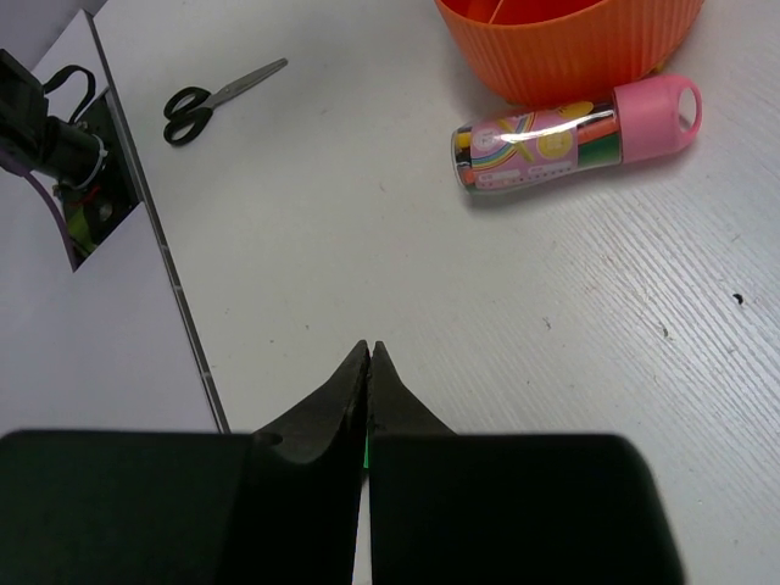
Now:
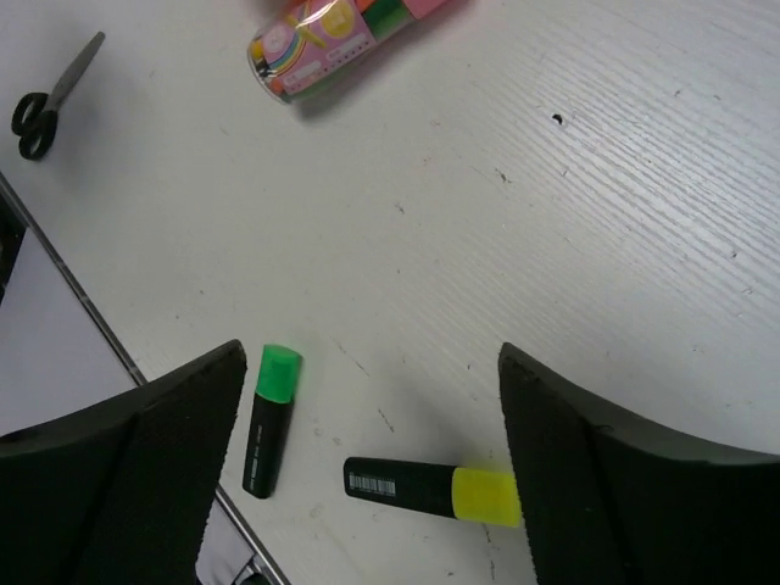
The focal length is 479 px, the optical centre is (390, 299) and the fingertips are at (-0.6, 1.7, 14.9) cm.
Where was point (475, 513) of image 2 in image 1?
out of view
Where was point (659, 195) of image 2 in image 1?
out of view
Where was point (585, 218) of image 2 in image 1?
[743, 401]
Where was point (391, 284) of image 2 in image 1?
[517, 391]
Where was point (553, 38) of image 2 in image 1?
[752, 224]
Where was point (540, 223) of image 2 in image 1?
[693, 389]
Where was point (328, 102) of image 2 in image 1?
[502, 202]
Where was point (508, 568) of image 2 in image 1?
out of view
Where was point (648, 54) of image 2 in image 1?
out of view
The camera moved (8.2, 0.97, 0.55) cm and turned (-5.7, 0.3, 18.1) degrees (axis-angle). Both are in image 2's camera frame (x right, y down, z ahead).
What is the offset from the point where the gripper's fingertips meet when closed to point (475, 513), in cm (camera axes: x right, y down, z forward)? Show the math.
Match in image 1: out of view, so can't triangulate
Depth by eye ≈ 24.3 cm
Right of the camera = (x - centre x) * depth / focal length = (475 - 390) * 24.3 / 479 = 4.3 cm
Down from the camera = (y - centre y) * depth / focal length = (513 - 299) * 24.3 / 479 = 10.9 cm
Offset = (right, down, depth) - fingertips = (4.3, 10.9, 24.3) - (-0.6, 1.7, 14.9) = (4.9, 9.2, 9.4) cm
Between the fingers? no
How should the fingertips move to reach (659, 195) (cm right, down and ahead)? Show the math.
Match in image 1: out of view, so can't triangulate
Depth by eye ≈ 21.3 cm
Right of the camera ≈ 12.1 cm
Down from the camera ≈ -4.7 cm
Offset = (right, down, depth) - fingertips = (12.1, -4.7, 21.3) - (-0.6, 1.7, 14.9) = (12.7, -6.4, 6.4) cm
Between the fingers? no
